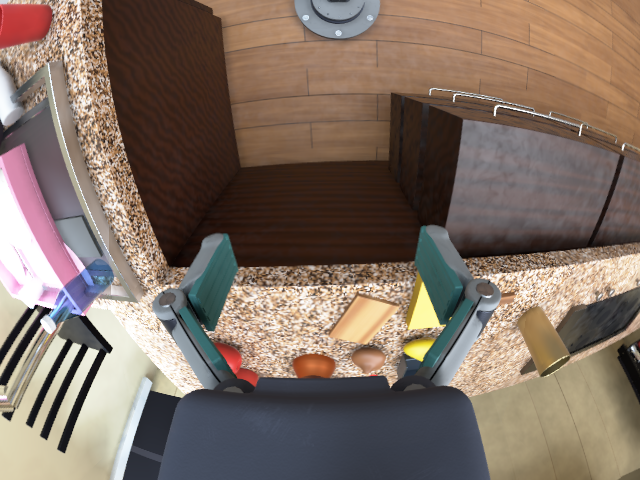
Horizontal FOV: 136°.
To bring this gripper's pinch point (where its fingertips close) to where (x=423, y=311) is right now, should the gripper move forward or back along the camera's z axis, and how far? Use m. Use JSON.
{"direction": "forward", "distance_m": 0.372}

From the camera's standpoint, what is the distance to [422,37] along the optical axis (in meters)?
0.910

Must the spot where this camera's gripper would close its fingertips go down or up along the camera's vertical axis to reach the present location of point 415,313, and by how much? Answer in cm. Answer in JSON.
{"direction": "down", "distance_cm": 14.6}

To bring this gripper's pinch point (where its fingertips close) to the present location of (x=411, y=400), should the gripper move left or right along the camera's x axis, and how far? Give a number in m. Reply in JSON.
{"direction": "right", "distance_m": 0.017}

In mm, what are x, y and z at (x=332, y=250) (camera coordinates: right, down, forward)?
(32, 27, 696)

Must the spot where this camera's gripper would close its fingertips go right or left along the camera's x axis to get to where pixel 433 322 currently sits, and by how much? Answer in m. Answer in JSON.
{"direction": "right", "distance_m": 0.245}

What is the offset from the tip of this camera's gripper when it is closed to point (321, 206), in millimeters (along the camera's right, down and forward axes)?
(3, -117, 761)

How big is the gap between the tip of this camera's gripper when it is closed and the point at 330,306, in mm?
429

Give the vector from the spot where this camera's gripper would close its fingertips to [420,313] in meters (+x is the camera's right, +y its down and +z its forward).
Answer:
(0.204, 0.147, 0.376)

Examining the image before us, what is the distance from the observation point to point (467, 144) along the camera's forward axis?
475 millimetres

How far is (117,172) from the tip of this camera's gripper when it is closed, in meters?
0.473

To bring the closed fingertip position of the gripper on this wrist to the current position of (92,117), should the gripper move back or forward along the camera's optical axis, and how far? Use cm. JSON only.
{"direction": "forward", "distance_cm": 17.2}

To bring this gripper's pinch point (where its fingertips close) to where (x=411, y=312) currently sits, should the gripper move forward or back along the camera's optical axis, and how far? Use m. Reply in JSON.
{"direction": "forward", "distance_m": 0.387}

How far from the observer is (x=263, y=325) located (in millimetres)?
589

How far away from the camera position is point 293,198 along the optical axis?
3.150 ft

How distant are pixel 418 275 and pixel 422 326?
139mm

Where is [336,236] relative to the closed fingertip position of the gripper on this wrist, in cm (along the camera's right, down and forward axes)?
(4.3, -1.4, 61.1)

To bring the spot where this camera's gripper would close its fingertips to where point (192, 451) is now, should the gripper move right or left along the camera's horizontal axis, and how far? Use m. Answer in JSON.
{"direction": "left", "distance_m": 0.028}

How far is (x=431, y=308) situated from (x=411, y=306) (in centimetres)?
4.3

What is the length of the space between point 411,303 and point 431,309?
0.044 meters
